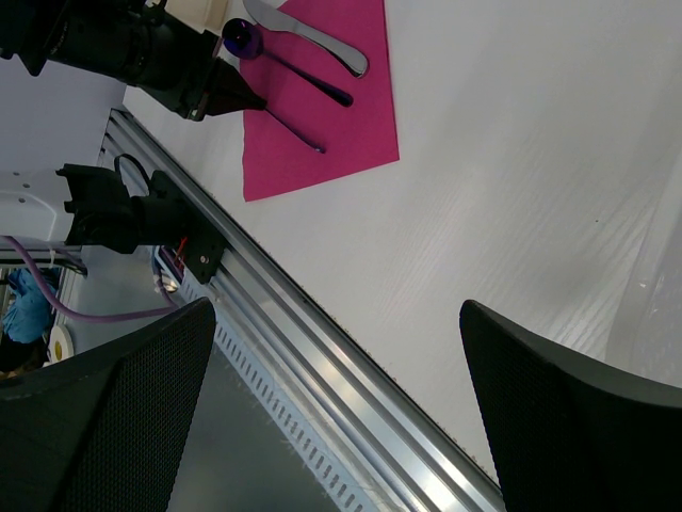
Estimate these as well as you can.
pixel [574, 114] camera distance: 0.27 m
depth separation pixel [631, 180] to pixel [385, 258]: 0.11 m
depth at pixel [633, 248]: 0.25 m
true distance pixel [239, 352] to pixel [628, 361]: 0.38 m
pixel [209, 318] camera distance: 0.14 m
